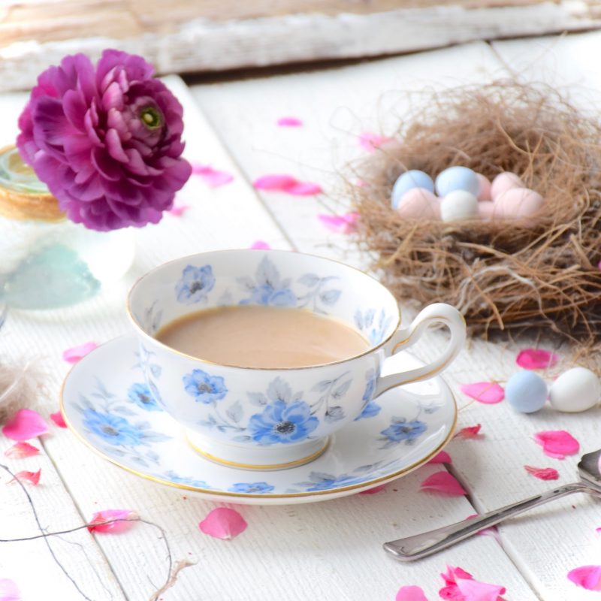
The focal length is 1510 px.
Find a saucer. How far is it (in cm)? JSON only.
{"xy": [181, 466], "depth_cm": 55.9}
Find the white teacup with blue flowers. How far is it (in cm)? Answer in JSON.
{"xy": [281, 394], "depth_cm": 54.4}
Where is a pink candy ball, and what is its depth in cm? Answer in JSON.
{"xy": [419, 204], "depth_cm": 71.0}
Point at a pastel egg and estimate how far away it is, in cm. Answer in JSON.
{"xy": [518, 203], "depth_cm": 71.5}
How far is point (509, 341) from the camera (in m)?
0.67
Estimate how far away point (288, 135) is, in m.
0.85
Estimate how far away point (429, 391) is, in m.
0.60
